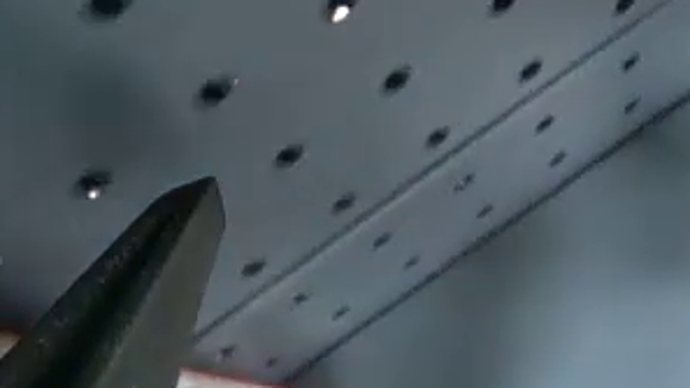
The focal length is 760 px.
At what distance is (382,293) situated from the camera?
21.2 centimetres

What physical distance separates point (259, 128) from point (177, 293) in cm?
3.7

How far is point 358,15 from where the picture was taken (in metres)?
0.125

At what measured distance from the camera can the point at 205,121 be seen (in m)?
0.129

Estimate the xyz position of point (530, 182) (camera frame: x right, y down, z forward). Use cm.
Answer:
(5.0, -0.3, 20.1)

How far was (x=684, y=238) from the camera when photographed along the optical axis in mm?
196

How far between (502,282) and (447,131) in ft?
0.215

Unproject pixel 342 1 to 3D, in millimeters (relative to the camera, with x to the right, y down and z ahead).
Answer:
(0, -30, 122)

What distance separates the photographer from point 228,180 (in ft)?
0.470

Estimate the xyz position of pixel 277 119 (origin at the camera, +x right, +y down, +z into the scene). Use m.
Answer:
(-0.011, -0.013, 0.137)

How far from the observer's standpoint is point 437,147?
16.7 cm

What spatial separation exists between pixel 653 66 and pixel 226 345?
126mm

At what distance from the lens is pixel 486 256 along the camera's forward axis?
21.5 centimetres

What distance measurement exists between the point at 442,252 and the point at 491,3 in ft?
0.278

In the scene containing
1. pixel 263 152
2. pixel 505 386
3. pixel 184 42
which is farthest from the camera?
pixel 505 386

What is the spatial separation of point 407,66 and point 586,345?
100 mm

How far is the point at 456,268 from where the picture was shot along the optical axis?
0.217 metres

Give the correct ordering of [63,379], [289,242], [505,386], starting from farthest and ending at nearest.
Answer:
[505,386]
[289,242]
[63,379]

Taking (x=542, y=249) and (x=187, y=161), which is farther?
(x=542, y=249)

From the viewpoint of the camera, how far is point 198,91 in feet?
0.407

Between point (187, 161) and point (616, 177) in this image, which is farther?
point (616, 177)

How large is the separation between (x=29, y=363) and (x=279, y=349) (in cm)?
12.2

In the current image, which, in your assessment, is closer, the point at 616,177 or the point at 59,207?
the point at 59,207
